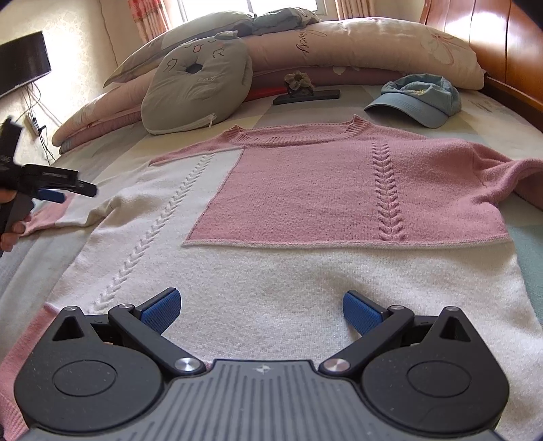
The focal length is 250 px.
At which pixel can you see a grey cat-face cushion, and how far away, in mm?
(200, 91), 491 mm

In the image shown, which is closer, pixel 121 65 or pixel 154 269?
pixel 154 269

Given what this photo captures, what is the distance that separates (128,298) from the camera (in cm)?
18.2

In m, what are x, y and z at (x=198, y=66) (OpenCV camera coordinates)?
(-0.175, -0.452, 0.563)

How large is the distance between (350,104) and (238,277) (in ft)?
1.467

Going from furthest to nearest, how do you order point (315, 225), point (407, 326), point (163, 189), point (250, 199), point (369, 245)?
point (163, 189), point (250, 199), point (315, 225), point (369, 245), point (407, 326)

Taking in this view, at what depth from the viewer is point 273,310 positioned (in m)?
0.153

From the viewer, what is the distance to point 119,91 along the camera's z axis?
2.492 ft

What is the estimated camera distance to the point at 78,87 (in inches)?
57.36

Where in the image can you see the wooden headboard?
(502, 51)

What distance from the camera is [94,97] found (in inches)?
65.07

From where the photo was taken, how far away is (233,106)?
0.517m

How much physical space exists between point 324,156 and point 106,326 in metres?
0.276

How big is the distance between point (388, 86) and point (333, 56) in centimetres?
23.4

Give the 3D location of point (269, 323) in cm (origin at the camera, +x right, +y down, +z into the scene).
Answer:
(0.4, 5.4, 14.7)

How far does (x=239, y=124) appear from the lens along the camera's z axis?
1.522 ft

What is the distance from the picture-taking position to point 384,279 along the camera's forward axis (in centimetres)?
14.8

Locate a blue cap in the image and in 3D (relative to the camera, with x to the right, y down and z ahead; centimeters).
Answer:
(417, 98), at (27.8, -24.1, 34.5)

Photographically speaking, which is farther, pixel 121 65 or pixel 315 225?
pixel 121 65

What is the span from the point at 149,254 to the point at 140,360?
0.597ft
